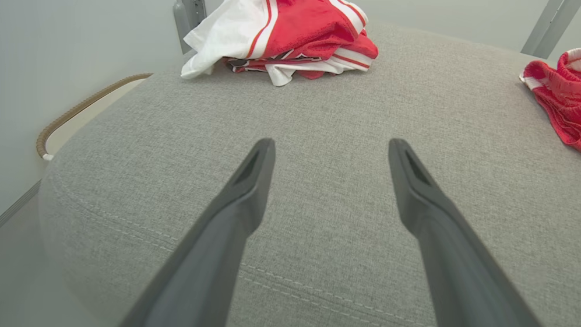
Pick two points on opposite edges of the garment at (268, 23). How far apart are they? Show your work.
Physical size ≈ 19.3 cm
Endpoints: (196, 27), (366, 19)
Apparent size = √((366 − 196)² + (27 − 19)²) = 170 px
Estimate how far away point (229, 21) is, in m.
0.31
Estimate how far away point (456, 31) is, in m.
0.77
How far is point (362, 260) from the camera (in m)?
0.19
